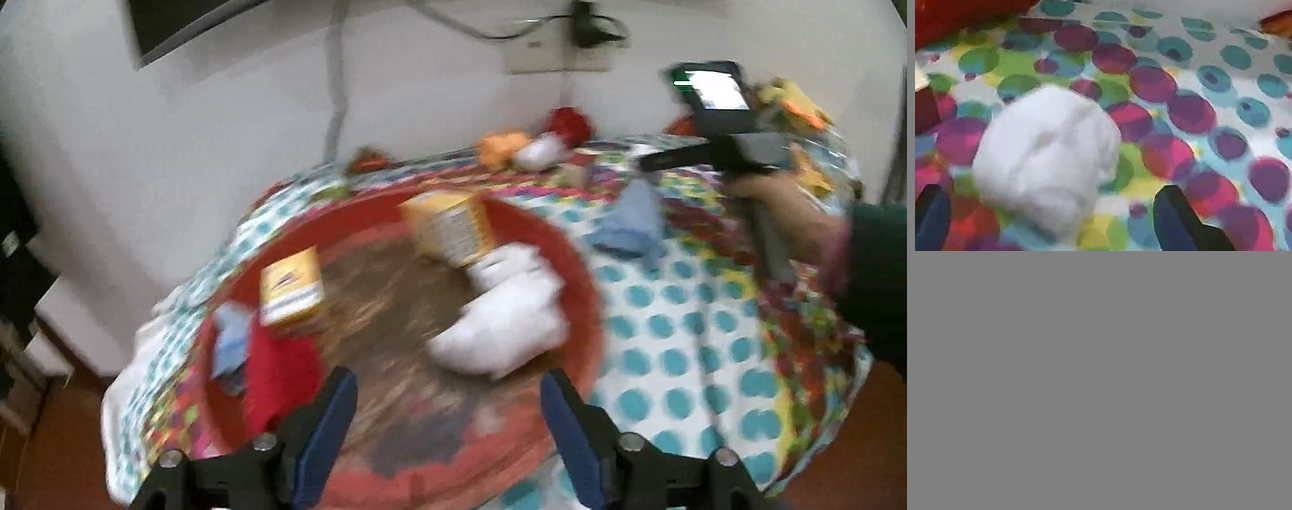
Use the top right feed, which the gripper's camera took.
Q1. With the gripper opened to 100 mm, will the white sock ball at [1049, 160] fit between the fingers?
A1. yes

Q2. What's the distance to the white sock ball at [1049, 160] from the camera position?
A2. 123 mm

